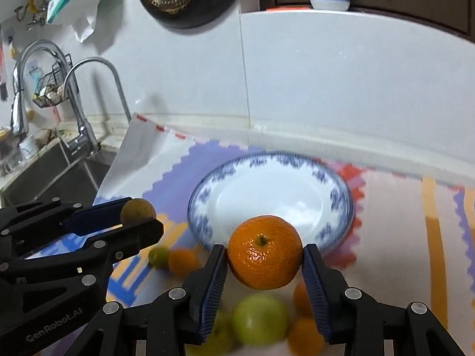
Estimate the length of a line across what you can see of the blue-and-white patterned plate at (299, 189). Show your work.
Real size ≈ 22.1 cm
Edges: (191, 197), (353, 205)
Size in pixels = √((353 − 191)² + (205 − 197)²) = 162 px
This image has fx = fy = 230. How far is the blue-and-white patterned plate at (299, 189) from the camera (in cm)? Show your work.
Distance = focal length × real size ÷ size in pixels = 230 × 22.1 ÷ 162 = 31.4 cm
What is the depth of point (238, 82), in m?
0.358
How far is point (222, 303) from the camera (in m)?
0.206
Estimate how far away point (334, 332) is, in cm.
6.0
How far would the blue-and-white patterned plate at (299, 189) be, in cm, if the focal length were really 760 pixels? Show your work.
Distance = focal length × real size ÷ size in pixels = 760 × 22.1 ÷ 162 = 103.7 cm
